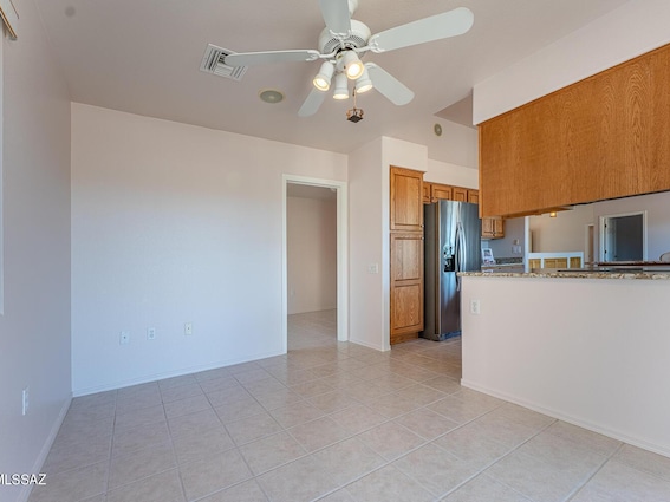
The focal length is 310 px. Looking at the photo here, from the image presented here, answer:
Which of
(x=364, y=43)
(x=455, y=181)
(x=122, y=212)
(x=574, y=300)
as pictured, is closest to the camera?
(x=364, y=43)

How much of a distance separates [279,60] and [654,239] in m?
2.78

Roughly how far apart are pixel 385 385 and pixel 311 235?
169 inches

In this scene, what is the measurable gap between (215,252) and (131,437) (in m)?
1.81

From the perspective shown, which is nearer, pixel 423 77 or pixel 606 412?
pixel 606 412

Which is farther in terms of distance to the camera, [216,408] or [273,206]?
[273,206]

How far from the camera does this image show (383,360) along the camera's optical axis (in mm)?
3442

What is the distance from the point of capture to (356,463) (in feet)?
5.66

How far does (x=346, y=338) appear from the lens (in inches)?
169

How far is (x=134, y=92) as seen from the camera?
8.40ft

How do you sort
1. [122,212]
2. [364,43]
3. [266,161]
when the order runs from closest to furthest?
[364,43], [122,212], [266,161]

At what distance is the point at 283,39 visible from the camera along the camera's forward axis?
2024mm

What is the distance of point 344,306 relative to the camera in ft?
14.1

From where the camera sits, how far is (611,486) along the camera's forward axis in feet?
5.13

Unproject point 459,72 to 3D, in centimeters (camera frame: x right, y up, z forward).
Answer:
(96, 139, 248)

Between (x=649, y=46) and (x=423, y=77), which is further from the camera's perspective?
(x=423, y=77)

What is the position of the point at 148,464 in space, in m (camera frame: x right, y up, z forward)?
(-1.04, -1.19, 1.71)

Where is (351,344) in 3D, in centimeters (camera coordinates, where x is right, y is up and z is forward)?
(21, -123, 412)

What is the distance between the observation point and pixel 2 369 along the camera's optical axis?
127cm

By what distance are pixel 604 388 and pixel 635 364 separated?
233mm

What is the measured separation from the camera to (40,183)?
1.81 meters

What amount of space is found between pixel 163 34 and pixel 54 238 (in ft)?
5.13

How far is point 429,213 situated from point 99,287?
12.5 feet
